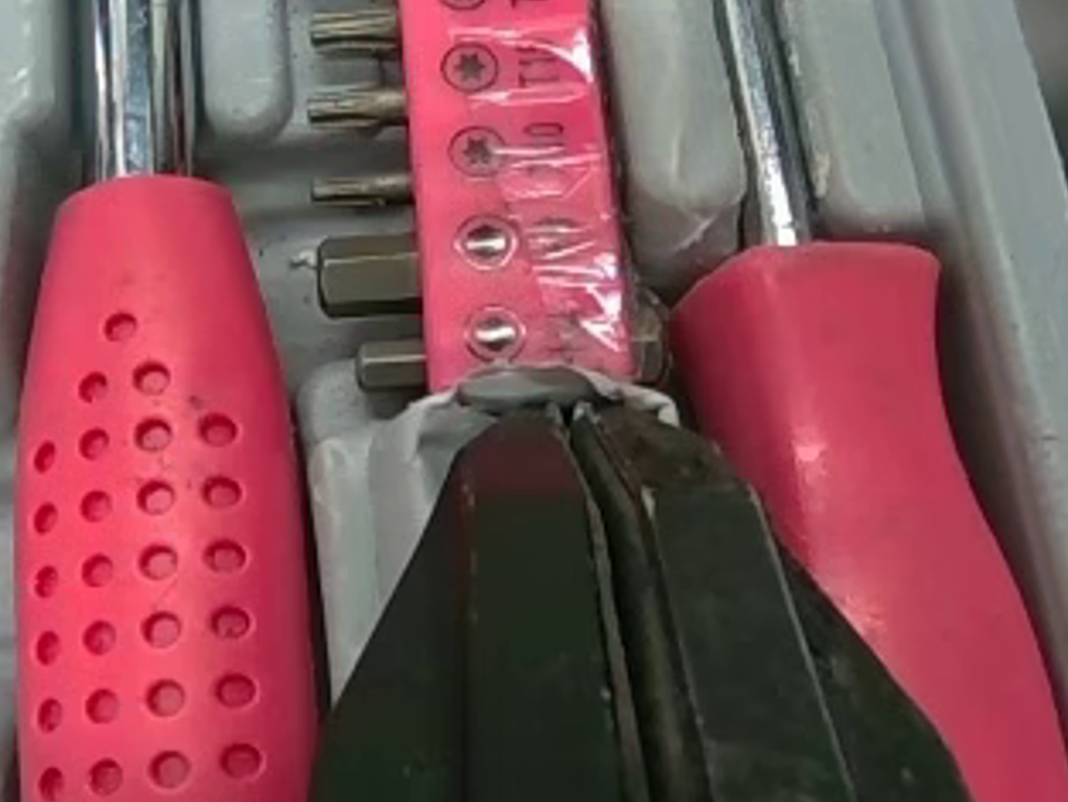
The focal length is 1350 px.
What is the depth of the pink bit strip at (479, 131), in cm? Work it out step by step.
Real size: about 1.7 cm
Edges: (406, 137), (607, 122)
Size in pixels = sqrt((607 - 406)^2 + (137 - 122)^2) = 202 px
Depth = focal length * real size / size in pixels = 1350 * 1.7 / 202 = 11.4 cm
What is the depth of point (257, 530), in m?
0.10
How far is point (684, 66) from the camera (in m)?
0.12
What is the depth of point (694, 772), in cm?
6.0
